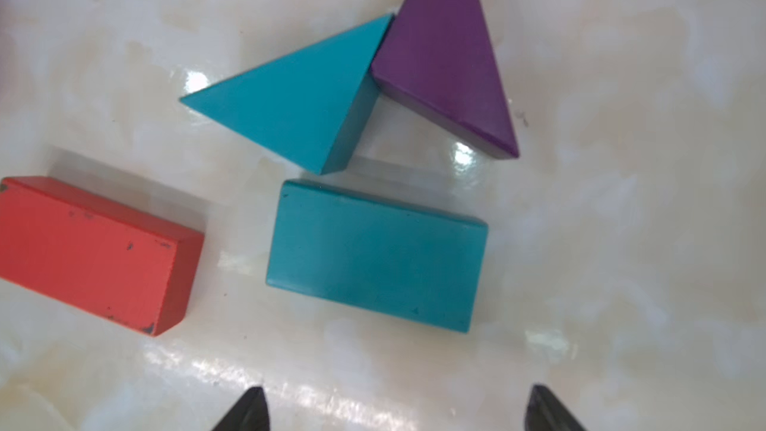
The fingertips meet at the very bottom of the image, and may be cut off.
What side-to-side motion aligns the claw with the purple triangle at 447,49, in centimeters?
1.1 to the right

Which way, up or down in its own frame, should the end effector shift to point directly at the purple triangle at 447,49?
up

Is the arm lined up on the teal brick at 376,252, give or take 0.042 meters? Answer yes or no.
yes

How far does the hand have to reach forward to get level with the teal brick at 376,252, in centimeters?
3.2

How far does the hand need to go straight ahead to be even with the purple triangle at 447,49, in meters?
0.037

